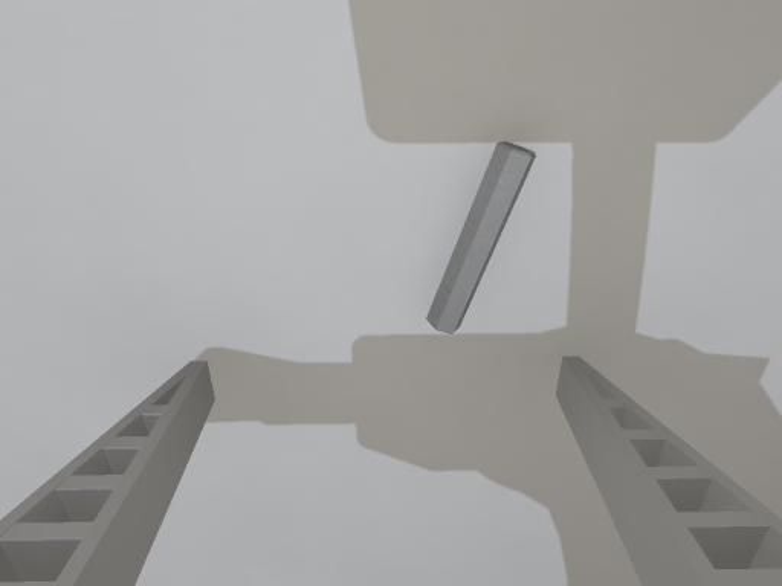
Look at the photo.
left or right for the driver bit Right
The gripper should point straight at the spot at pixel [376, 276]. How far must it move in each in-plane direction? Answer in cm. 0.2 centimetres to the left, 2.4 centimetres up
What translation, sideways and vertical only, points the jaws at the spot at pixel [559, 467]? Answer in cm. 5.1 centimetres to the right, 3.9 centimetres down
Let me know the depth of the driver bit. Answer in cm. 10.1 centimetres
The spot at pixel [237, 232], relative to the gripper: left side or right side? Left
how far forward along the gripper's axis is the spot at pixel [559, 467] relative to the finger tips
Answer in cm. 0.8 centimetres
Ignoring left-right and up-down, how far ahead of the fingers along the tool axis is the spot at pixel [376, 276]? Answer in cm. 0.6 centimetres
How much up or down, in tool terms, separates the jaws' aim from the spot at pixel [237, 232]? Answer in cm. 3.5 centimetres up
